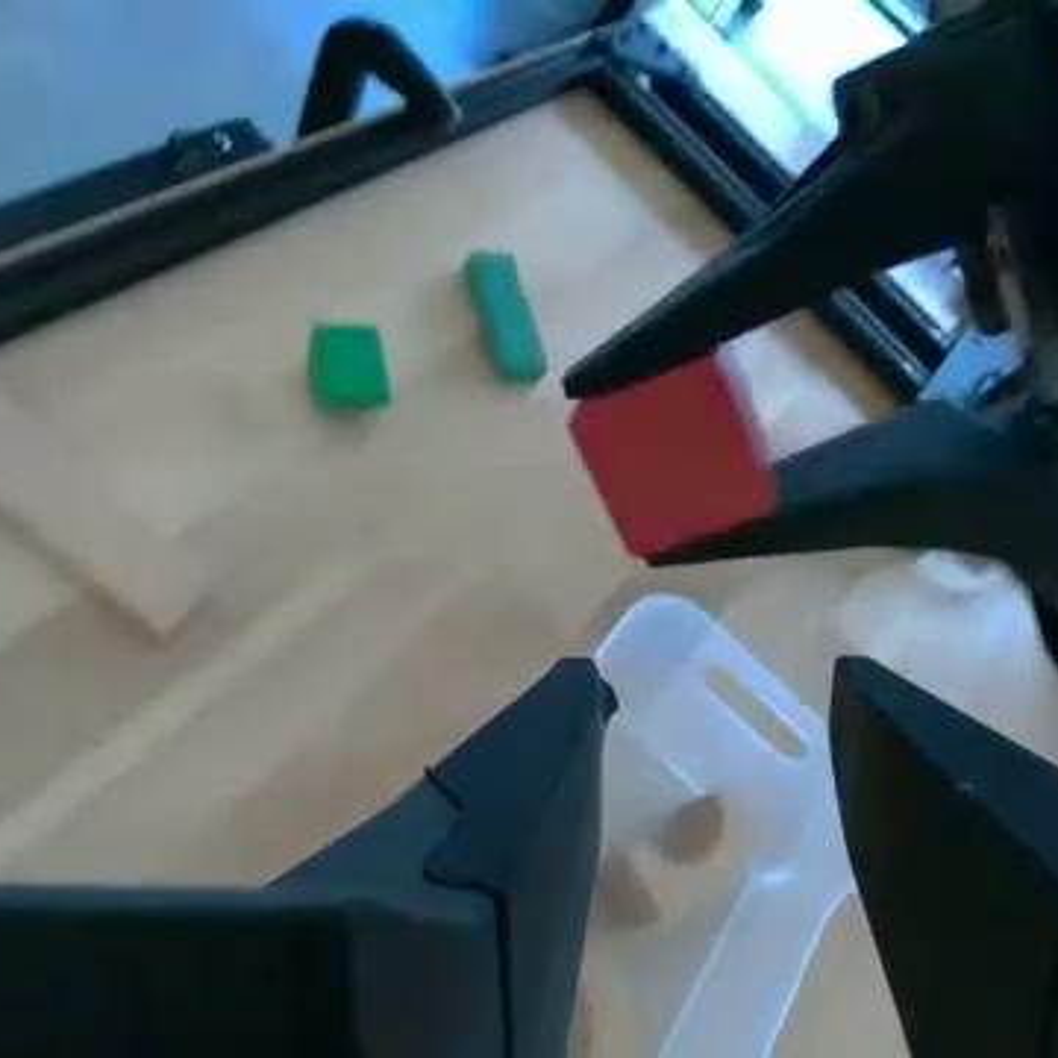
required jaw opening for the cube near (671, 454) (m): 0.03
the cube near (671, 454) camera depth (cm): 17
